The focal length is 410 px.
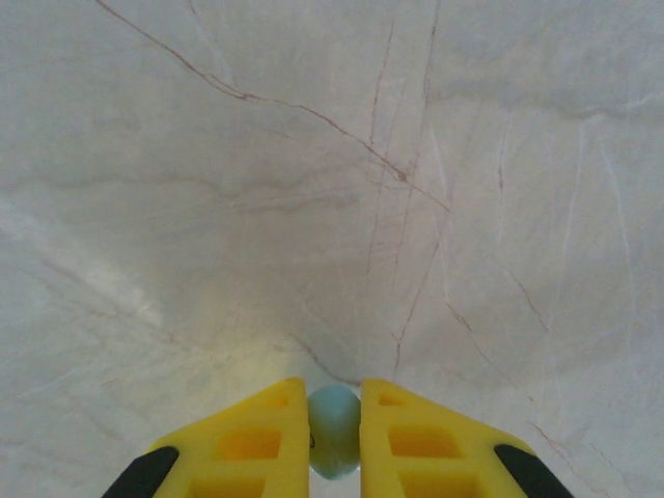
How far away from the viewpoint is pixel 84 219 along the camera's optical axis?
7.9 centimetres

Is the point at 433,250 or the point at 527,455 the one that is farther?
the point at 433,250

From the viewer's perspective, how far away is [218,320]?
9.2 centimetres

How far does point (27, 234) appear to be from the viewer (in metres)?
0.078

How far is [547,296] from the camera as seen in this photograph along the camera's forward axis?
0.106 m

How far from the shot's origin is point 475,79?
0.272 feet

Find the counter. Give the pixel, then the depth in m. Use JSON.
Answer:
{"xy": [311, 156], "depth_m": 0.083}

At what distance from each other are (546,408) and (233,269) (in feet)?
0.333

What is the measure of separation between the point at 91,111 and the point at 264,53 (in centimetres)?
3.3

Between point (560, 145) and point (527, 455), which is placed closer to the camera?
point (527, 455)

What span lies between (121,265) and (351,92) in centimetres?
5.8

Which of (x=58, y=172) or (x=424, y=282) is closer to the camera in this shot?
(x=58, y=172)

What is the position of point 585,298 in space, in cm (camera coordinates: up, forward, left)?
(-1.3, 10.9, -6.9)

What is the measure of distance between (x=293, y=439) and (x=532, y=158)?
0.254ft

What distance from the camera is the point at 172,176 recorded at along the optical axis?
79 millimetres

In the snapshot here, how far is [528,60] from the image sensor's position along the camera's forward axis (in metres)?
0.084

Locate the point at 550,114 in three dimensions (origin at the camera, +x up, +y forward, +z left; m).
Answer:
(0.030, 0.089, -0.049)

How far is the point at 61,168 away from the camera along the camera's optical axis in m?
0.075
